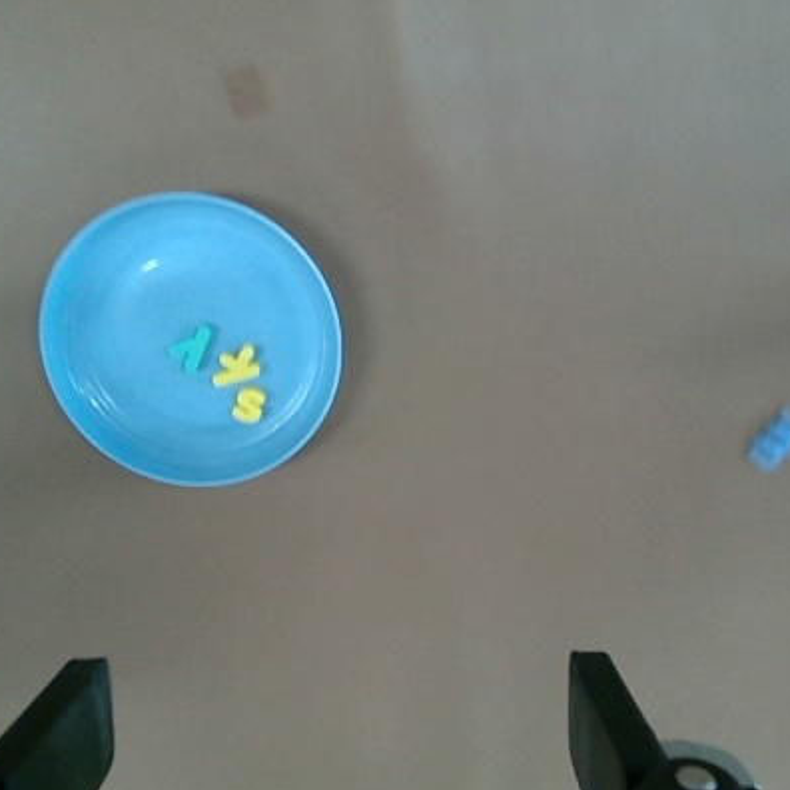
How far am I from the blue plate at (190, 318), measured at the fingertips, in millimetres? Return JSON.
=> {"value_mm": 391}
